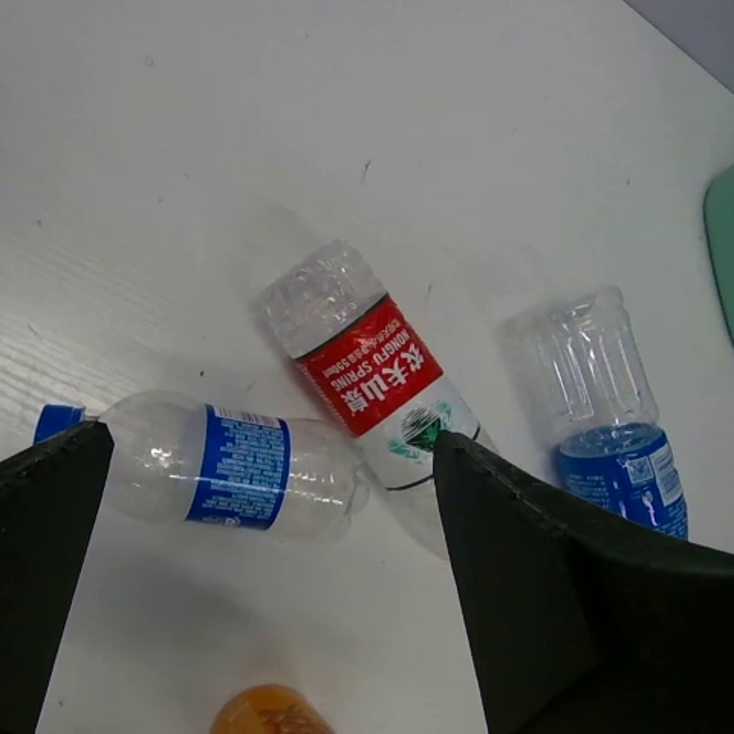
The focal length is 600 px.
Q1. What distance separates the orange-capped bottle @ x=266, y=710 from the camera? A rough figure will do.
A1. 29 centimeters

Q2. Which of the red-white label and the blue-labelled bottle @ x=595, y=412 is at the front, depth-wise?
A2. the red-white label

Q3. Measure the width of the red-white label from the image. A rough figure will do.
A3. 6 centimeters

